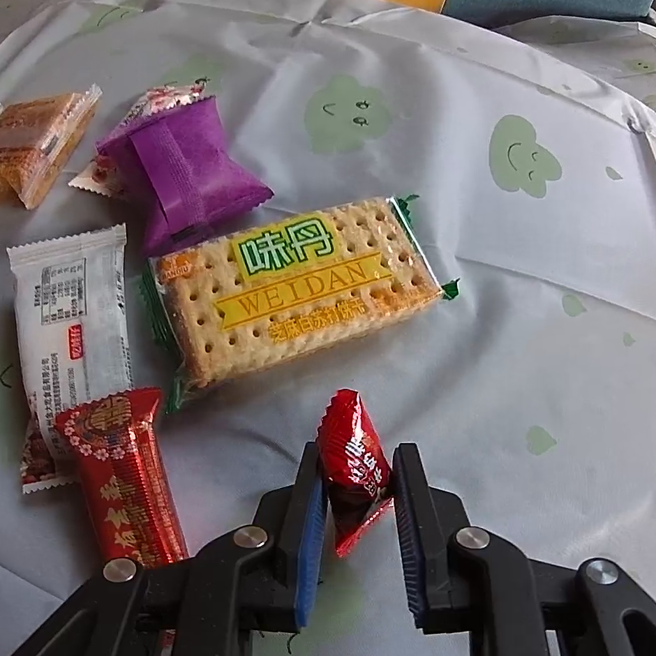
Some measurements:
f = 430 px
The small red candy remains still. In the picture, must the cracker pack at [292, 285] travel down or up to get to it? down
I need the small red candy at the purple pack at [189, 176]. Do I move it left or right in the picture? left
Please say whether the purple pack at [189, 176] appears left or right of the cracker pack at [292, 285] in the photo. left
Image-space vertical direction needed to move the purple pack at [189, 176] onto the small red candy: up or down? down
